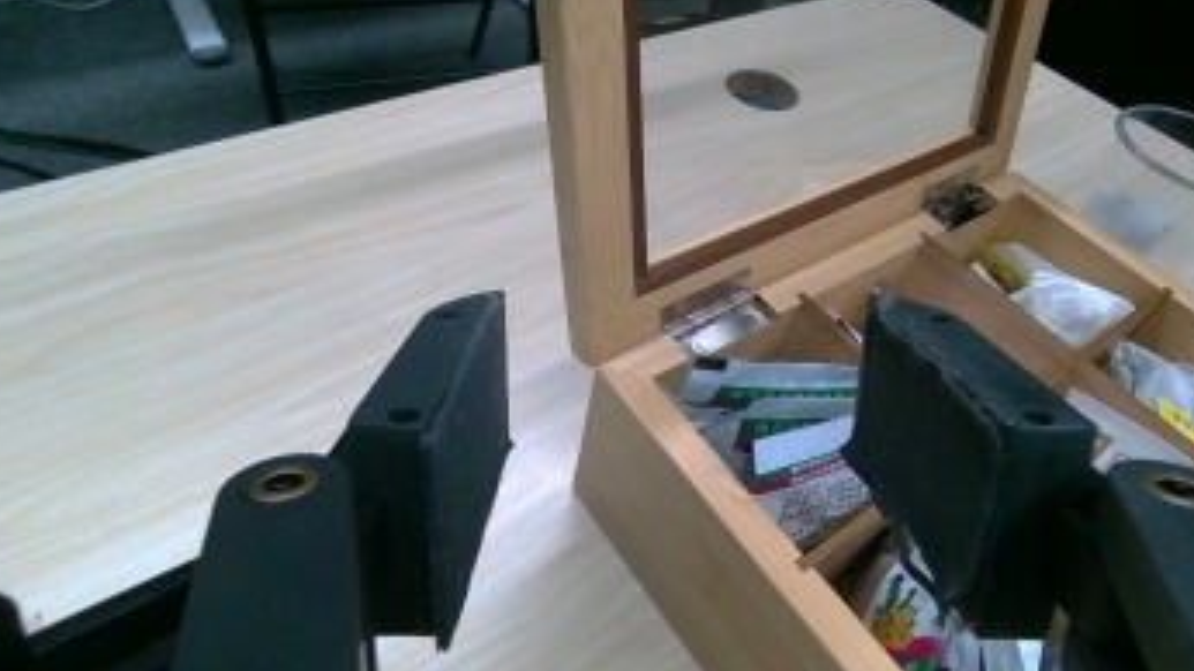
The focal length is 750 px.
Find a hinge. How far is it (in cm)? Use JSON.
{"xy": [718, 316], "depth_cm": 24.7}
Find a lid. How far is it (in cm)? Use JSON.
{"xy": [787, 43], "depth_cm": 23.1}
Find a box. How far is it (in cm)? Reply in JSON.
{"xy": [721, 254], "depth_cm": 24.6}
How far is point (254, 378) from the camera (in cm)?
29.2
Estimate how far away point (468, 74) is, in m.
1.566
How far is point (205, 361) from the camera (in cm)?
29.5
